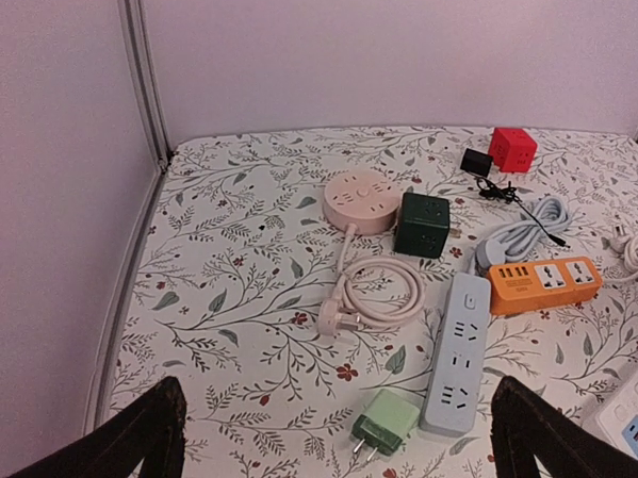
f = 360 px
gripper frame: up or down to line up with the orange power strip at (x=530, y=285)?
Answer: down
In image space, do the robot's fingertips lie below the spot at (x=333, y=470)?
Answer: nope
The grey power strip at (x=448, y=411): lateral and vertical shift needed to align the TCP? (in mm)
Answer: right: 92 mm and down: 170 mm
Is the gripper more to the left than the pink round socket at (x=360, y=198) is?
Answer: yep
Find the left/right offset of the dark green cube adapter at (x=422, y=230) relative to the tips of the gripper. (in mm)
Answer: right: 93 mm
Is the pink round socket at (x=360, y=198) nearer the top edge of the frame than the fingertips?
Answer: yep
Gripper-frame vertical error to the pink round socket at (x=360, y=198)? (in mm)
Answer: down: 85 mm
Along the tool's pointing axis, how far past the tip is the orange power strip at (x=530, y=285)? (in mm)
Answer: about 232 mm
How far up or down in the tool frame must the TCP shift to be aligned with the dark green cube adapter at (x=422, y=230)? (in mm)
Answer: down: 93 mm
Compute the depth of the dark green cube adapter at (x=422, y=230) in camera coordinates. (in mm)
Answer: about 397 mm
